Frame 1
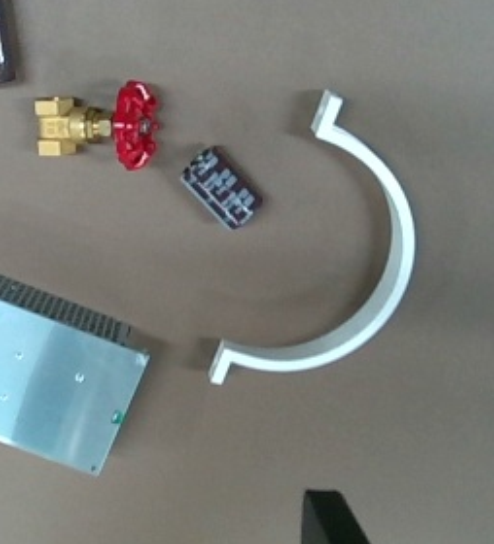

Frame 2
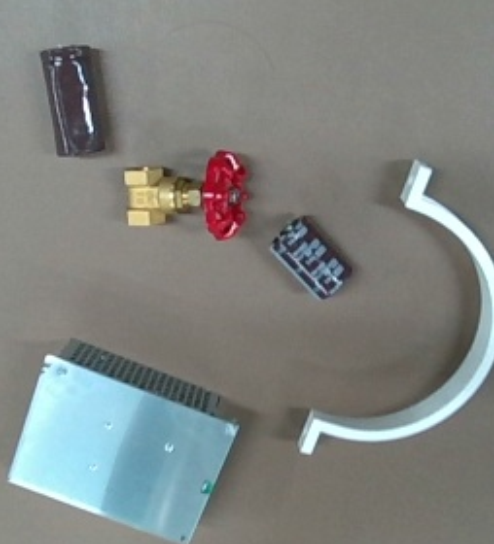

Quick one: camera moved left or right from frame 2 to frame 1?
Right

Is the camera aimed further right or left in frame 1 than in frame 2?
Right

